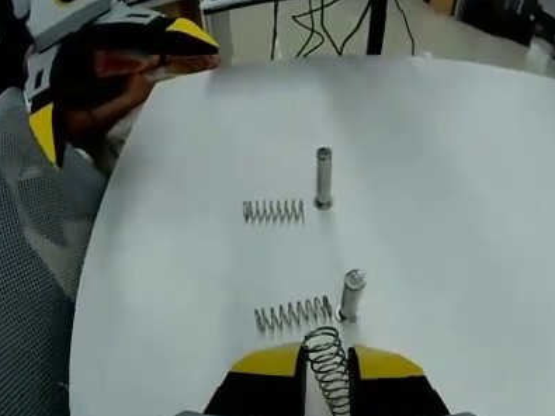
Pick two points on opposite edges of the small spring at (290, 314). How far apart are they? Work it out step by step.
Physical span ≈ 5.3 cm
Edge pixels: (256, 321), (330, 308)
Span in the image = √((330 - 256)² + (321 - 308)²) = 75 px
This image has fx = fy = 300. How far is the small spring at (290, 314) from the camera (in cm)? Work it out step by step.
Depth = focal length · physical span / span in the image = 300 · 5.3 / 75 = 21.2 cm
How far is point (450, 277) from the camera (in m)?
0.218
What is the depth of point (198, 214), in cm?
25.2
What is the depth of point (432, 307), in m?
0.204
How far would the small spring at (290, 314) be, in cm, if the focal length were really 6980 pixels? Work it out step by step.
Depth = focal length · physical span / span in the image = 6980 · 5.3 / 75 = 493.3 cm
